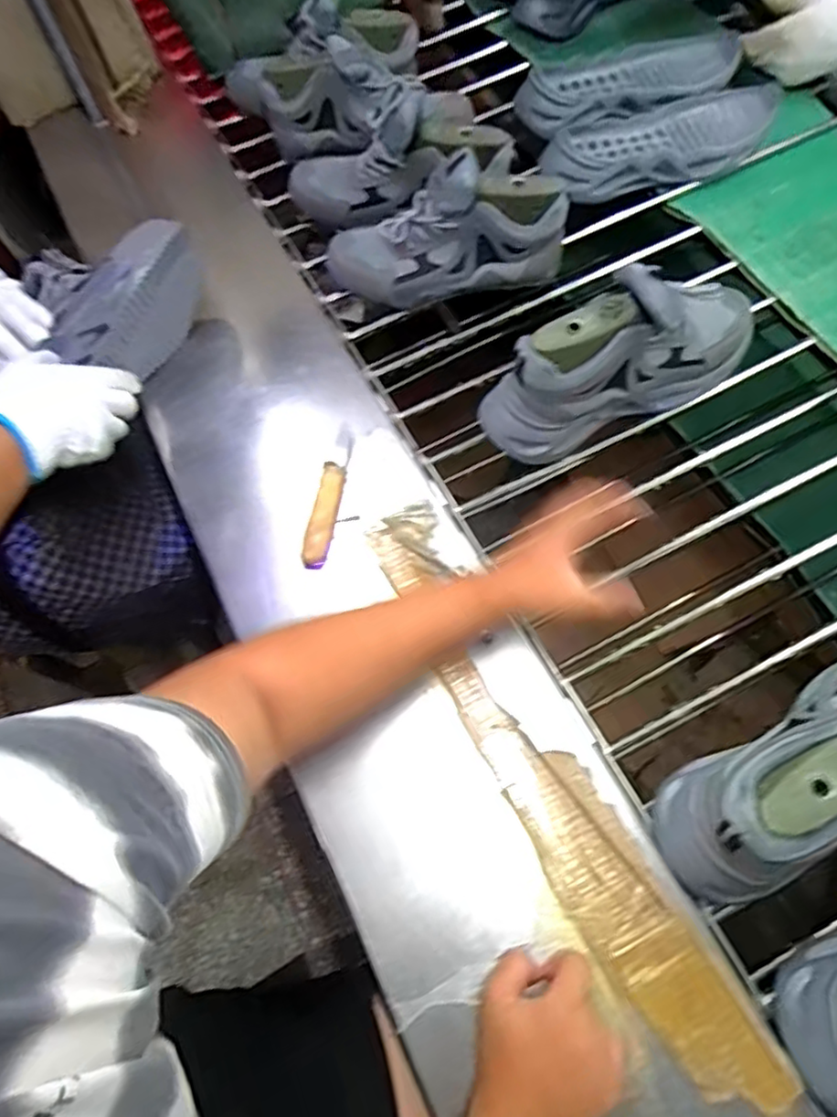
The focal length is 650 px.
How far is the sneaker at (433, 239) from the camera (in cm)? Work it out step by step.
Opposite edges: (325, 254), (569, 207)
Physical size parallel to the image plane ≈ 30.3 cm
Size in the image = √((569 − 325)² + (254 − 207)²) = 248 px
Depth = focal length × physical size / size in the image = 650 × 30.3 / 248 = 79.4 cm
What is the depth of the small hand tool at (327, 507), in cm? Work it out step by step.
Opposite edges: (347, 428), (310, 569)
Physical size parallel to the image plane ≈ 15.0 cm
Size in the image = √((347 − 310)² + (569 − 428)²) = 146 px
Depth = focal length × physical size / size in the image = 650 × 15.0 / 146 = 66.8 cm
